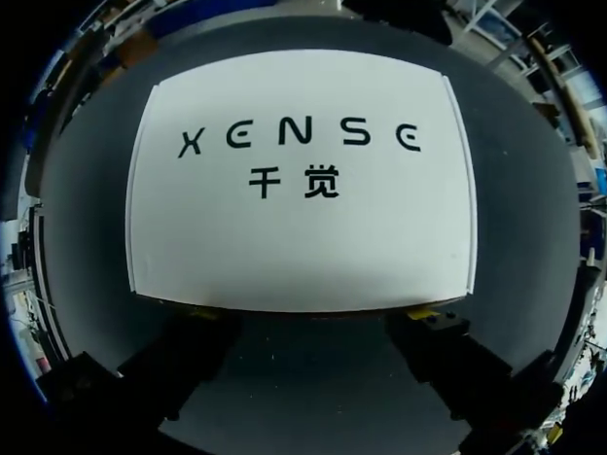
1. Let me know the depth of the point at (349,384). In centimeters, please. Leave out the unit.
13.1
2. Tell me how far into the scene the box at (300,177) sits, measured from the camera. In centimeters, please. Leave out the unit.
8.4
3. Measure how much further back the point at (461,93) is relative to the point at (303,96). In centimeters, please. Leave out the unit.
4.1
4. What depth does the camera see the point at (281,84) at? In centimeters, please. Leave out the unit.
8.5
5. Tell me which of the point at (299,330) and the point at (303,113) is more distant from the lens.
point at (299,330)
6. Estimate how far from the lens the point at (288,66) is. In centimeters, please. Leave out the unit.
8.5
